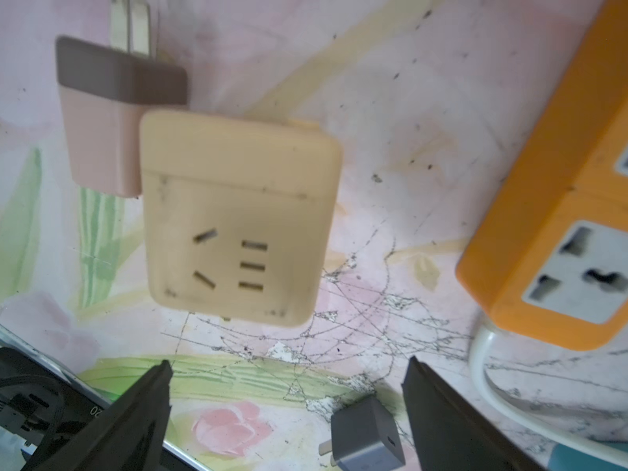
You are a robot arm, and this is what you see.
1. how far in front of the tool tip is the orange power strip near (554, 229), along the approach
That'd be 0.018 meters.
2. How much farther forward along the gripper's pointing direction is the grey charger near (366, 437) than the fingertips?
The grey charger near (366, 437) is 0.023 meters ahead.
3. With depth held fixed, what translation aligns the gripper with the orange power strip near (554, 229)?
Move the gripper 0.090 meters to the right and 0.048 meters up.
4. Would the gripper have to move left or right to meet the grey charger near (366, 437)?
Right for the grey charger near (366, 437).
5. vertical gripper-frame offset to the grey charger near (366, 437)?
Looks like 0.080 meters down.
